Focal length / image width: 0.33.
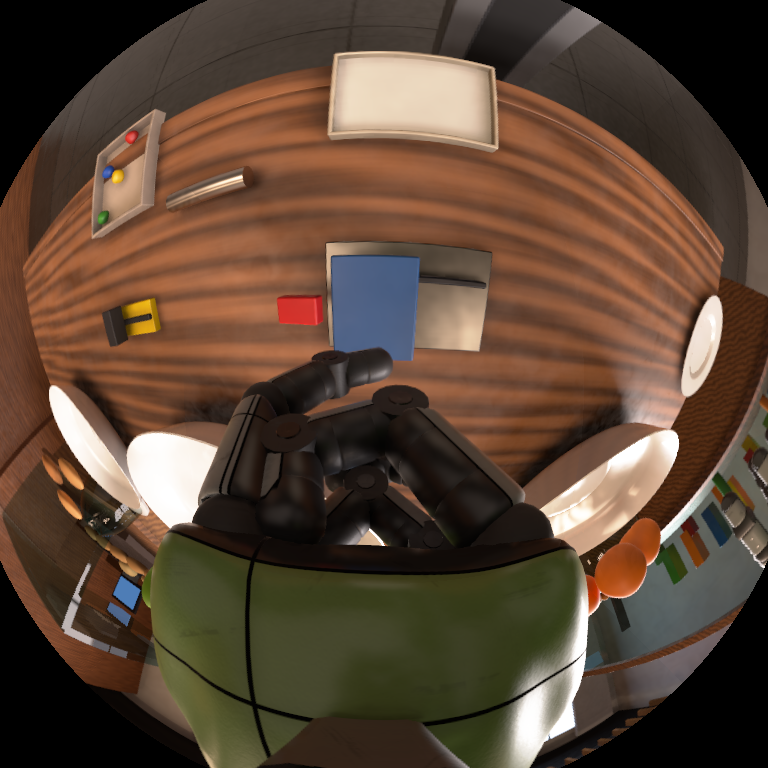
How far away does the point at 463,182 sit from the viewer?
8.10 inches

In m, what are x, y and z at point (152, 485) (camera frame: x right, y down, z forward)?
(-0.485, 0.213, 0.346)

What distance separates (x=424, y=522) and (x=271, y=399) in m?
0.066

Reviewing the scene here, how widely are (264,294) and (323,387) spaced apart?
0.237 meters

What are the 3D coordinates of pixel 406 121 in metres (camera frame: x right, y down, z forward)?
(0.024, -0.275, 0.164)

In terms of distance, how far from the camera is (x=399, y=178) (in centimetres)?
20.7

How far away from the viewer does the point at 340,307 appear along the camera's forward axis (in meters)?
0.199

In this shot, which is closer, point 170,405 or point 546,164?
point 546,164

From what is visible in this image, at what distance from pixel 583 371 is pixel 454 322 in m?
0.243

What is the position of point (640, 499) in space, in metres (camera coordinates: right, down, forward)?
(0.693, 0.312, 0.383)

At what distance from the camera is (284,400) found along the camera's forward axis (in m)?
0.082

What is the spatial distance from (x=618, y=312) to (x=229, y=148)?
1.913 ft

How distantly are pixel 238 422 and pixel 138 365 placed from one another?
1.575 feet

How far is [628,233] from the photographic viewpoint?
7.96 inches

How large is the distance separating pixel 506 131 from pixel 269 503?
0.376 m

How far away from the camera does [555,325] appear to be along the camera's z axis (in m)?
0.283

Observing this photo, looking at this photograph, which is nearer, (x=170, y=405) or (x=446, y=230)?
(x=446, y=230)

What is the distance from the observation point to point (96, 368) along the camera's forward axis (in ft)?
1.018

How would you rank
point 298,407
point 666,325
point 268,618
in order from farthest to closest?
point 666,325, point 298,407, point 268,618

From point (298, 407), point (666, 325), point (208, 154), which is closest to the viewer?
point (298, 407)

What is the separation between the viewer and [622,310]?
262 mm

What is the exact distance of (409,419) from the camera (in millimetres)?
67

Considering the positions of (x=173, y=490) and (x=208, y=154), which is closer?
(x=208, y=154)
